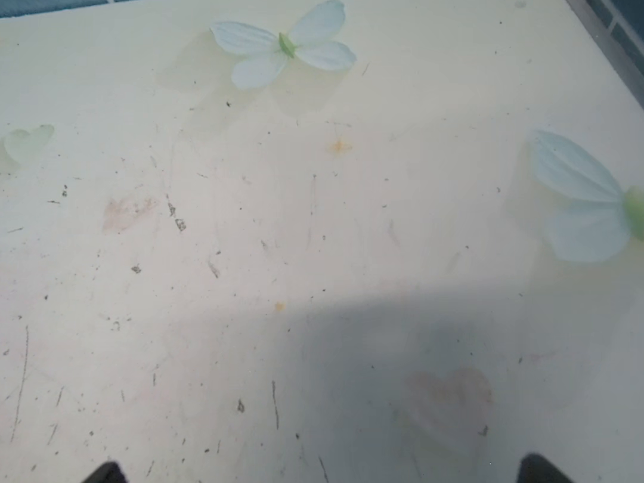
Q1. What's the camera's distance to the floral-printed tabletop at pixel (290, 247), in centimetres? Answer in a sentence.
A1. The distance between the lens and the floral-printed tabletop at pixel (290, 247) is 21 cm.

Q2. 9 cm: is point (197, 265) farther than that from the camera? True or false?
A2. True

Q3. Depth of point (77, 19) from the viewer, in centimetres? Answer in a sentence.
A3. Point (77, 19) has a depth from the camera of 34 cm.

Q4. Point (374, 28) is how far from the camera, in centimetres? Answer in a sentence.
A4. From the lens, point (374, 28) is about 31 cm away.

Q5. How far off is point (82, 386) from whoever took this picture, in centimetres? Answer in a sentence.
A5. The distance between the lens and point (82, 386) is 18 cm.

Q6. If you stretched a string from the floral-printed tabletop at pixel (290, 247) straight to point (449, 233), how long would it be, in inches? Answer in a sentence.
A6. The distance from the floral-printed tabletop at pixel (290, 247) to point (449, 233) is 3 in.

